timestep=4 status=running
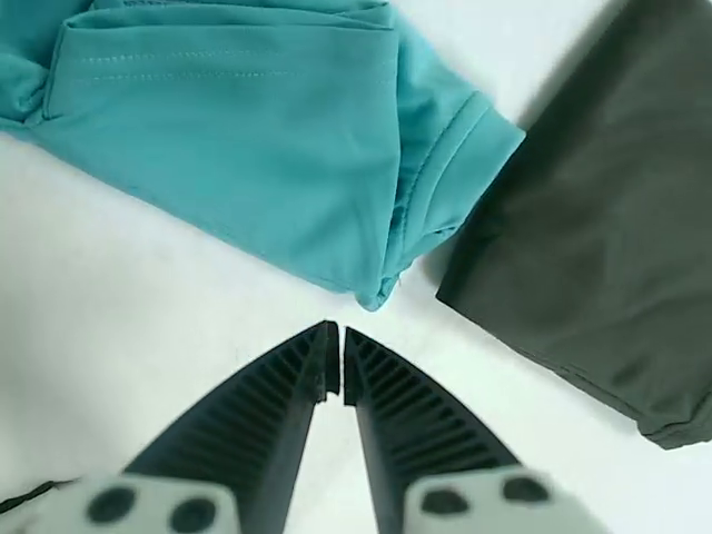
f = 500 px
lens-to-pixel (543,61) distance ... 20.9 cm
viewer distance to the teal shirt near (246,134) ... 18.5 cm
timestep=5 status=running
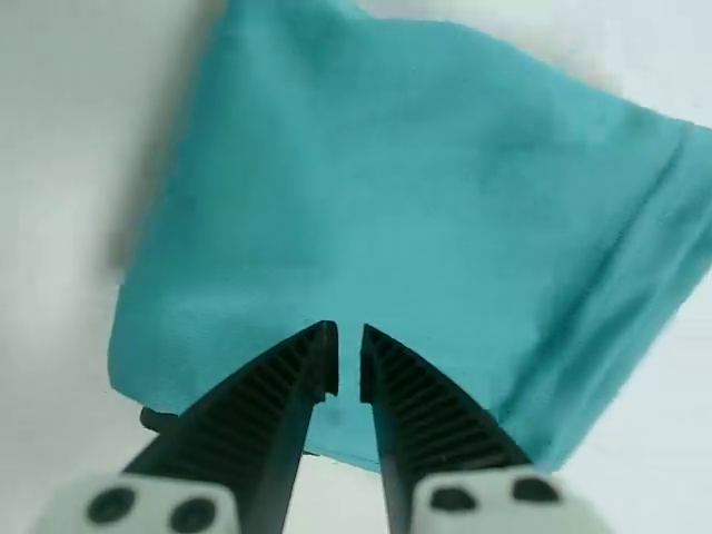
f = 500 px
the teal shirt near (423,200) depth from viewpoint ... 18.7 cm
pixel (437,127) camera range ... 18.0 cm
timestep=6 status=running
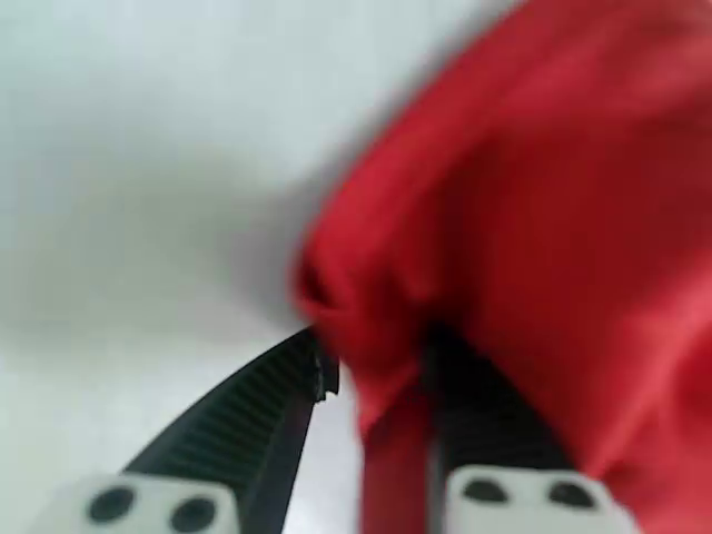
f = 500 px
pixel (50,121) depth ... 10.9 cm
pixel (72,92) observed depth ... 10.7 cm
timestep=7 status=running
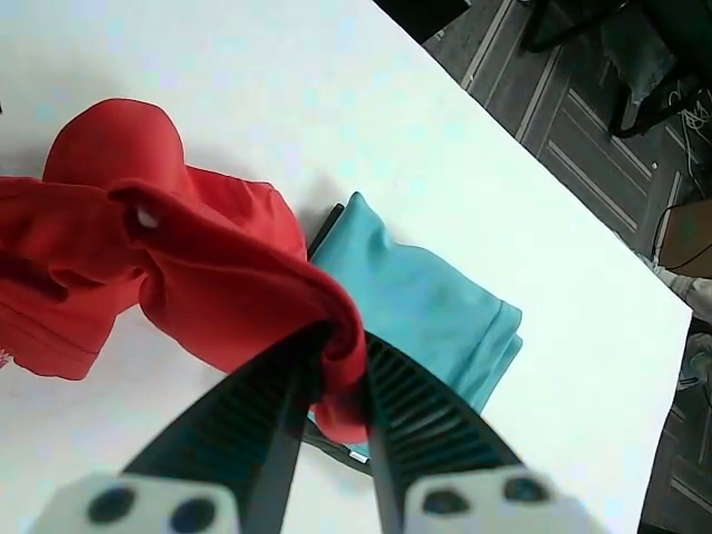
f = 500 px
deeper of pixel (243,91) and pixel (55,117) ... Pixel (243,91)
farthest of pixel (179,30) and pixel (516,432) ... Pixel (516,432)
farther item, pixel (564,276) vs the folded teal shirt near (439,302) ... Pixel (564,276)
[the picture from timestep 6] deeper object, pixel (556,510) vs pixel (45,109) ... Pixel (45,109)
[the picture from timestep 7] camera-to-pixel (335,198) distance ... 37.3 cm
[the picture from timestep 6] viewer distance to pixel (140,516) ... 7.0 cm
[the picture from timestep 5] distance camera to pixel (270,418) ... 9.5 cm
